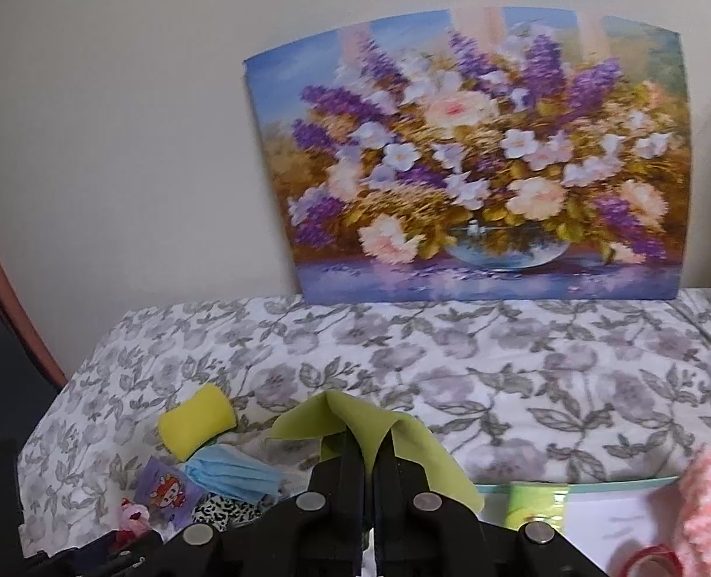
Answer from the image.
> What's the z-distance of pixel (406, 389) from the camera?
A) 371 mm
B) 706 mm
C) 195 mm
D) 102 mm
A)
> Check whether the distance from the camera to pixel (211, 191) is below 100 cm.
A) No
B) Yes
B)
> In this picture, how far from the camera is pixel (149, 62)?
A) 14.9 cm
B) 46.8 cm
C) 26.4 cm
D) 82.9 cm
B)
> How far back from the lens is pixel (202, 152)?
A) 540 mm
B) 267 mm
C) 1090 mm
A)
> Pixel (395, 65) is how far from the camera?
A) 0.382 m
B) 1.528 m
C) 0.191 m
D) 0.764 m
A)
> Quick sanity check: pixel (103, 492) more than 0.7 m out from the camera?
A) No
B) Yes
A)
